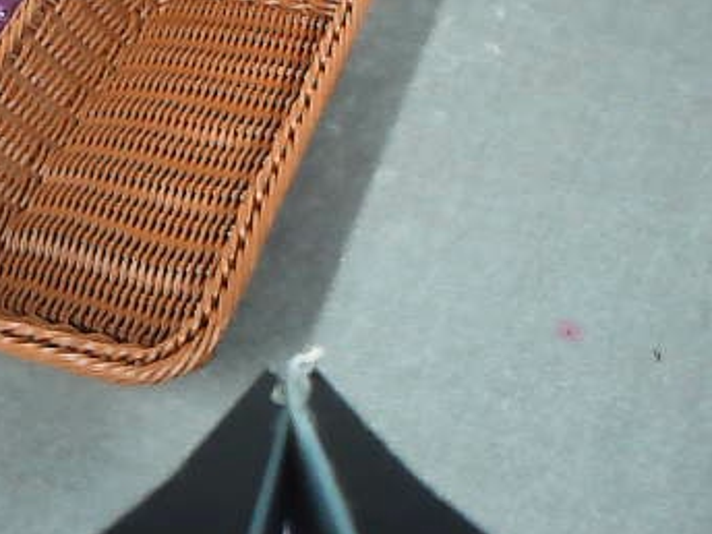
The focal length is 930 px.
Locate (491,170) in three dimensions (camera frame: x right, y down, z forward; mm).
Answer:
(68, -48, 469)

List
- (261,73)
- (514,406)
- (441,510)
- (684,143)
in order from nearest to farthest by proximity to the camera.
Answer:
(441,510) → (514,406) → (684,143) → (261,73)

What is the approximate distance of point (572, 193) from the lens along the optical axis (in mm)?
456

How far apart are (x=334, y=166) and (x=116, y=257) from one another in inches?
4.79

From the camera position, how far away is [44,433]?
1.430 ft

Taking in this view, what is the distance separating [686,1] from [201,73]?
268 millimetres

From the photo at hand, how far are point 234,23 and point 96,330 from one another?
20.5 centimetres

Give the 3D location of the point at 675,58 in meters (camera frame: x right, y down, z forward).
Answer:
(0.165, -0.108, 0.488)

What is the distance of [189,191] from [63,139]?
0.091 metres

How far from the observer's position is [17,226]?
48.8 cm

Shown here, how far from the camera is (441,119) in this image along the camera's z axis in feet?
1.614

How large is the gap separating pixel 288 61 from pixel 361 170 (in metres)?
0.085

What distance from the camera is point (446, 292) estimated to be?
1.437 feet

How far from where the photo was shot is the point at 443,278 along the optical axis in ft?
1.451

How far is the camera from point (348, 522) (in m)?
0.088

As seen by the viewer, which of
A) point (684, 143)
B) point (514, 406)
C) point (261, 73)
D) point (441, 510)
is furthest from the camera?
point (261, 73)

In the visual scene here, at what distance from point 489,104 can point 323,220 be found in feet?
0.355

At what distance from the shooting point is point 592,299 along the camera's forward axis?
42.6 cm

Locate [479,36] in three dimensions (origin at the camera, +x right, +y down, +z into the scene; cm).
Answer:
(6.9, -12.9, 51.8)

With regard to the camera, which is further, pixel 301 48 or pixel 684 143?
pixel 301 48

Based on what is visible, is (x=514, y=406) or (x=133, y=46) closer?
(x=514, y=406)

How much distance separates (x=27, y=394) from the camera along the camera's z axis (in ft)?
1.470

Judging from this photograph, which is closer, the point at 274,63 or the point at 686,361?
the point at 686,361
